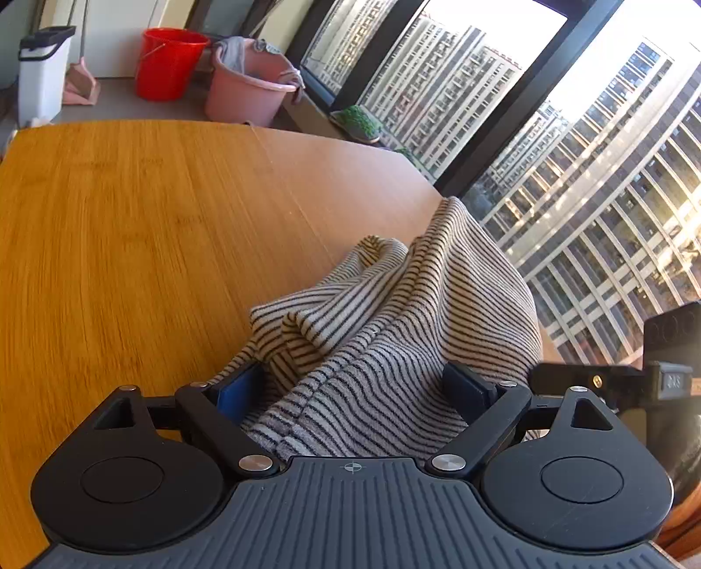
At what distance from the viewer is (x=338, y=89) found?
138.5 cm

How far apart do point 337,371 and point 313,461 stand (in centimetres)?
5.1

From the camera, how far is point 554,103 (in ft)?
2.309

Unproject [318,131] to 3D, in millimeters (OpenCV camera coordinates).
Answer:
(-131, -706, 1326)

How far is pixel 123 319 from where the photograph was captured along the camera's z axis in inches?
5.16

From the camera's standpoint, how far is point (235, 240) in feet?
0.653

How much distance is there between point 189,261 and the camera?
0.566ft

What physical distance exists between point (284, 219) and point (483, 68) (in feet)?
3.412

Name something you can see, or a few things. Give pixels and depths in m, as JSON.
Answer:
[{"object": "wooden worktop", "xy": [132, 228], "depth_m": 0.163}, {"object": "striped garment", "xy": [394, 315], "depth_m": 0.138}, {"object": "red bucket", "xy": [169, 61], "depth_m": 1.005}, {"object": "pink basin", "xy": [248, 81], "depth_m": 1.069}]

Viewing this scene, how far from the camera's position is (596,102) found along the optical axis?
0.615 metres

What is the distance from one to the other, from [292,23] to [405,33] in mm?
798

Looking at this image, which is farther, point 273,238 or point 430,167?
point 430,167

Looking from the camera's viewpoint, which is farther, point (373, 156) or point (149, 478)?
point (373, 156)

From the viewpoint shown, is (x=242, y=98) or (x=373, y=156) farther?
(x=242, y=98)

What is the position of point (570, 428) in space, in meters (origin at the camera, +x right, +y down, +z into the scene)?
(0.056, 0.035, 0.063)

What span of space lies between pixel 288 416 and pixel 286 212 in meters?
0.174

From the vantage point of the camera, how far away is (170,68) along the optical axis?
3.406 feet

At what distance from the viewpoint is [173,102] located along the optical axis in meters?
1.204
